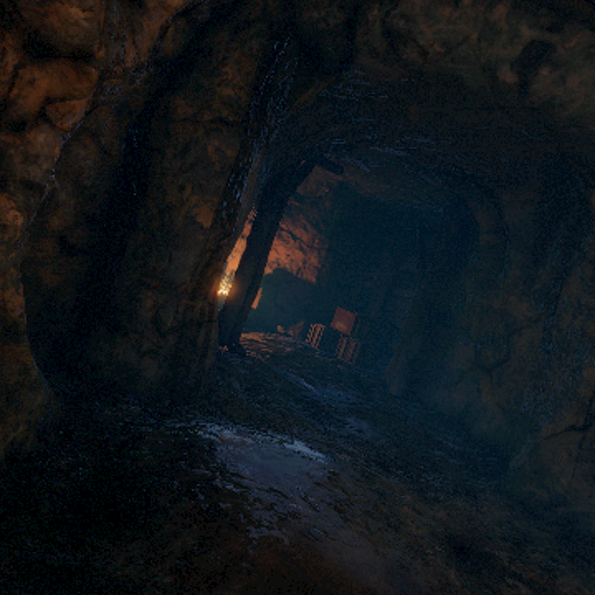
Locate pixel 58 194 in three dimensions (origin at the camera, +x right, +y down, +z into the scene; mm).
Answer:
(-2289, -994, 4823)

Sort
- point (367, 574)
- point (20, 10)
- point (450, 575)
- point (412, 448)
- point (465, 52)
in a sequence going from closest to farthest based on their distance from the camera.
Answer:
point (20, 10) → point (367, 574) → point (450, 575) → point (465, 52) → point (412, 448)

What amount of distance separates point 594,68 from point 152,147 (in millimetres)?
4948

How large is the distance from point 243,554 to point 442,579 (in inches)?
64.6

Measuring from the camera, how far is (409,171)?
11055 millimetres

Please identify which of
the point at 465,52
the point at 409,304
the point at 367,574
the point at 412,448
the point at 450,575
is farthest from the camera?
the point at 409,304

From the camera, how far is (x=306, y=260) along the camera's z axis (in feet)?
50.4

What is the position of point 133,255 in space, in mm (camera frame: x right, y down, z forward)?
(-1721, -454, 5378)

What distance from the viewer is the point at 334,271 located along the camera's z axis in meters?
15.4

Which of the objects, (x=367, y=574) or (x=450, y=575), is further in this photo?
(x=450, y=575)

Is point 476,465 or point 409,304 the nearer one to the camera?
point 476,465

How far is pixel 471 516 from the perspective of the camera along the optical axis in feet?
18.8

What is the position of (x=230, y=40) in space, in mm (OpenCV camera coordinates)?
(-727, -2769, 5341)

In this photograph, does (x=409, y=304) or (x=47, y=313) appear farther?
(x=409, y=304)

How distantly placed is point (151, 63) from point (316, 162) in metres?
6.03

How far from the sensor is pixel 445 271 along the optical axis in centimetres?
1199

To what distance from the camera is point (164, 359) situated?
593 centimetres

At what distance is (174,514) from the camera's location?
3.35 m

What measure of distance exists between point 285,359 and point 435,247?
437 cm

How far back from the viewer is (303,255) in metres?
15.3

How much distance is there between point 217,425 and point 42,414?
74.5 inches

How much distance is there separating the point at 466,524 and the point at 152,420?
10.2ft

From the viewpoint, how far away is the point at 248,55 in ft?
18.0
